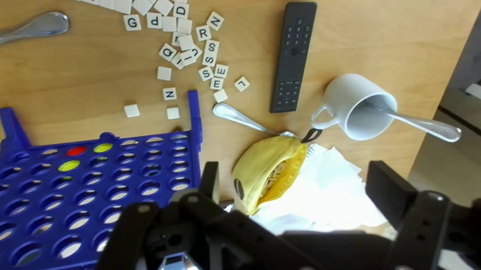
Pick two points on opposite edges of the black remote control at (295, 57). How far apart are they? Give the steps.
Actual size: about 4.6 cm
Endpoints: (278, 54), (306, 60)
Size in the image = sqrt((306 - 278)^2 + (60 - 54)^2) = 29 px
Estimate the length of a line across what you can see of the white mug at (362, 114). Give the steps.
Actual size: about 11.1 cm
Endpoints: (324, 95), (387, 127)
Size in the image = sqrt((387 - 324)^2 + (127 - 95)^2) = 71 px
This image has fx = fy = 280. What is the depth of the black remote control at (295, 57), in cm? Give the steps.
Depth = focal length * actual size / size in the image = 280 * 4.6 / 29 = 44.4 cm
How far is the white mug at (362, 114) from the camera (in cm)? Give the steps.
Depth = focal length * actual size / size in the image = 280 * 11.1 / 71 = 43.8 cm
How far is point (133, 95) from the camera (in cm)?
43.2
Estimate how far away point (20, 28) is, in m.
0.350
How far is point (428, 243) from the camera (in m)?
0.081
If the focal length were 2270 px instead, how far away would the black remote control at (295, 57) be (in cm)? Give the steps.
Depth = focal length * actual size / size in the image = 2270 * 4.6 / 29 = 360.1 cm
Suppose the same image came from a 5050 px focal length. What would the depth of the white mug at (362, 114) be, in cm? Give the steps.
Depth = focal length * actual size / size in the image = 5050 * 11.1 / 71 = 789.5 cm
